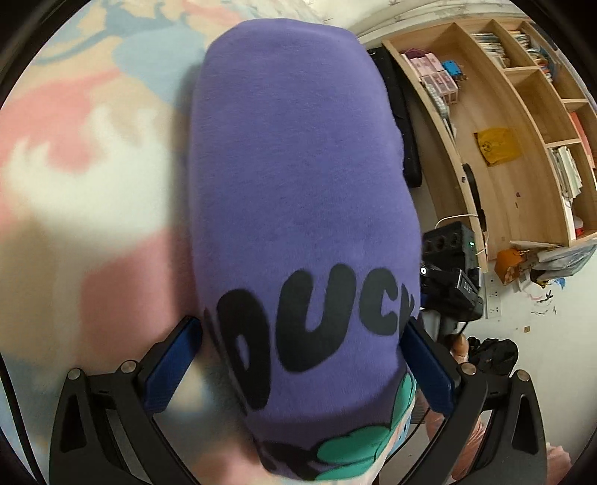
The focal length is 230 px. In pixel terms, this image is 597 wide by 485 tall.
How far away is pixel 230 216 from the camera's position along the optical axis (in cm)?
9.0

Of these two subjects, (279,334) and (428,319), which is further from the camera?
(428,319)

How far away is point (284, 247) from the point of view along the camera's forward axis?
8.5 centimetres

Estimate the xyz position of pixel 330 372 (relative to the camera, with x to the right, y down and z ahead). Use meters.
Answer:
(0.013, 0.047, 0.081)

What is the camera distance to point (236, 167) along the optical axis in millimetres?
91

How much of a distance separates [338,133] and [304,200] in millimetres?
35

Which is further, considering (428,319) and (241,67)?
(428,319)

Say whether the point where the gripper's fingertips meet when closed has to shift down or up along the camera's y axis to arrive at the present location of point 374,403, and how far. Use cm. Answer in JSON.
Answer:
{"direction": "down", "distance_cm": 3.2}

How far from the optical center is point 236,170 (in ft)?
0.298

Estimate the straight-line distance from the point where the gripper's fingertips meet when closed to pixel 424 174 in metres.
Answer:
1.139

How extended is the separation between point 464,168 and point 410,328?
914 mm

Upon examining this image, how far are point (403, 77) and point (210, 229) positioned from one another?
3.846 feet

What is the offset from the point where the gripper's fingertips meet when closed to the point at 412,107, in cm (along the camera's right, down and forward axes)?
(54.1, -71.2, 68.1)

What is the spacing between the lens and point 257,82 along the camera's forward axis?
9.0 cm

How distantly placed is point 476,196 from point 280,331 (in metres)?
0.942

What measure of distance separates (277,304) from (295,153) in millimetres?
61

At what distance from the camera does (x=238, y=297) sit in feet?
0.281

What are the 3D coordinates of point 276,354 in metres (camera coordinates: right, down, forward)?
(-0.008, 0.039, 0.082)

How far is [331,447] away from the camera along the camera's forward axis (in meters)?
0.077

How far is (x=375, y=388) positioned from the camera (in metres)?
0.082

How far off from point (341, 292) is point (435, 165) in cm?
108.0

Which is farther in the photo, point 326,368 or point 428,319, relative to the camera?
point 428,319

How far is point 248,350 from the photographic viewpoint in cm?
8.4

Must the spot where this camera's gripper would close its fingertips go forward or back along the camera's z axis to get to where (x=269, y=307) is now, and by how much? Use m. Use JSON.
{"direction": "back", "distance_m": 0.048}

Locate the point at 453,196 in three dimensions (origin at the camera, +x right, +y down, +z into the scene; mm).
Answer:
(680, -242, 801)
